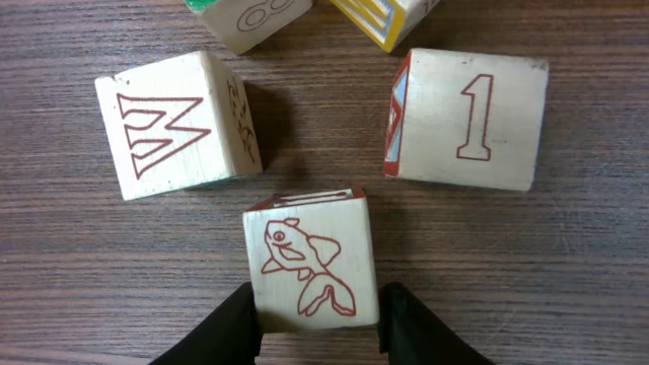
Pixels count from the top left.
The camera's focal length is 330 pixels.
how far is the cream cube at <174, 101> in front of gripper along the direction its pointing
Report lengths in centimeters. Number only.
0.6
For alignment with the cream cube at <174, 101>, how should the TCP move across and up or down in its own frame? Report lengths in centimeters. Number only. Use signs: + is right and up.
[-3.4, 5.6]
